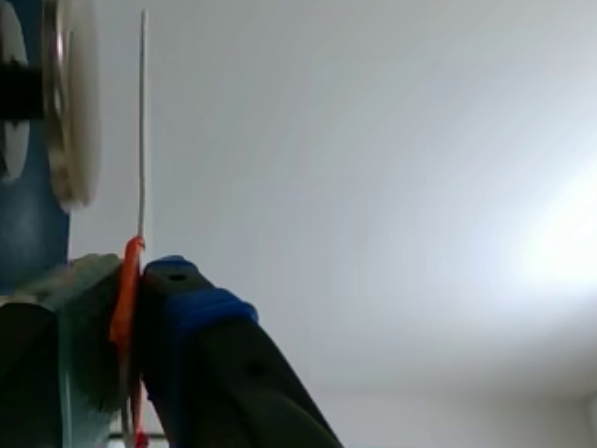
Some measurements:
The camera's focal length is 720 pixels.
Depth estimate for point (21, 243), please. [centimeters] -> roughly 58.2 cm
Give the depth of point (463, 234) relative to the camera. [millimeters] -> roughly 1793 mm
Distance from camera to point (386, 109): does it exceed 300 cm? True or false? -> false
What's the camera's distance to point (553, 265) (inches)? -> roughly 76.0 in
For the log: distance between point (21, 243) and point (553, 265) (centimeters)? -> roughly 161.3 cm
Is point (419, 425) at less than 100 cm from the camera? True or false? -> false
